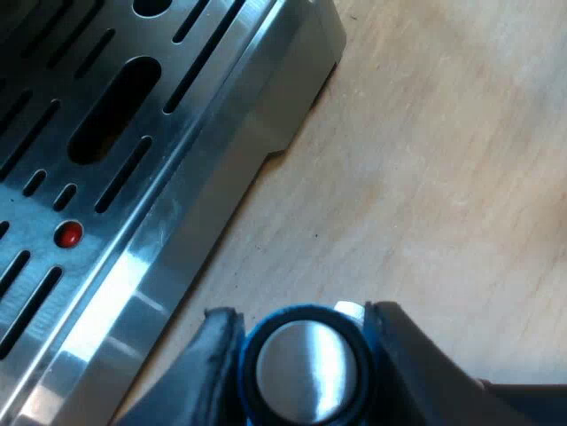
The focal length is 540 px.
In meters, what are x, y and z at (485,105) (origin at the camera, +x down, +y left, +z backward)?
(-0.060, -0.097, -0.270)

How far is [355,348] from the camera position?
97 millimetres

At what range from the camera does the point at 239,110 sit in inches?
8.75

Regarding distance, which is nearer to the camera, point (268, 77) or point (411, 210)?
point (268, 77)

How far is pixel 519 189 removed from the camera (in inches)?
9.83

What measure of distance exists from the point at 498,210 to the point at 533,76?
78 millimetres

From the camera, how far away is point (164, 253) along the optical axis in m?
0.205

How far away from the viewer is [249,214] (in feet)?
0.859

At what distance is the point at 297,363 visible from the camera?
9.7cm

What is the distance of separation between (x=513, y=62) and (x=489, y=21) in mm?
29

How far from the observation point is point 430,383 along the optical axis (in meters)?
0.082

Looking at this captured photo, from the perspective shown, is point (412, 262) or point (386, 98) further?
point (386, 98)

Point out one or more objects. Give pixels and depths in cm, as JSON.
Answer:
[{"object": "blue tamper", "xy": [306, 368], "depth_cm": 9.6}]

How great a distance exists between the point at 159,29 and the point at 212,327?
17.7 centimetres

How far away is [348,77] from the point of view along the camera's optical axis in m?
0.287

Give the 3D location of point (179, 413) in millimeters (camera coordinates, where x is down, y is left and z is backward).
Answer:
(26, 16, -76)

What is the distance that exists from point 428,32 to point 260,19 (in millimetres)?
107

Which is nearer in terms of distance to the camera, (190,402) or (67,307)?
(190,402)
